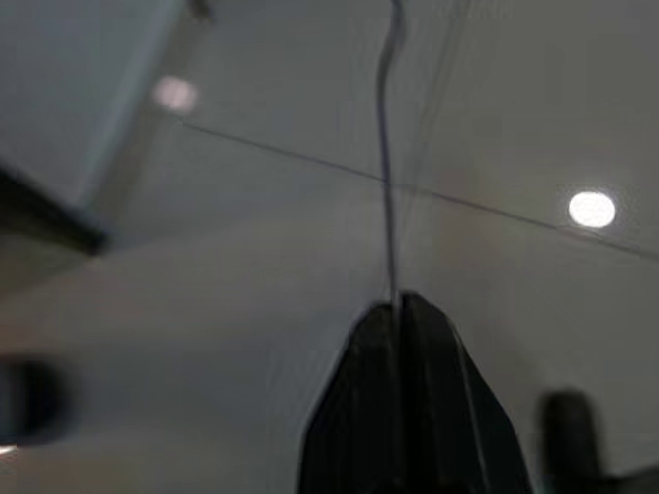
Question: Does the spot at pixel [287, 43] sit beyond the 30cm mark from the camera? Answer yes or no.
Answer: yes

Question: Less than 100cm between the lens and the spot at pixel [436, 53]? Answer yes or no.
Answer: yes

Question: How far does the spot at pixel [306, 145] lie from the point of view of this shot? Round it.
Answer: about 78cm

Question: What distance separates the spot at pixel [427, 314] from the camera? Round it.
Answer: about 9cm

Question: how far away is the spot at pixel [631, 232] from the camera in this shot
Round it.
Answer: about 70cm

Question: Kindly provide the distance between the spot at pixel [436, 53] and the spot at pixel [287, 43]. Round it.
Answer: about 23cm

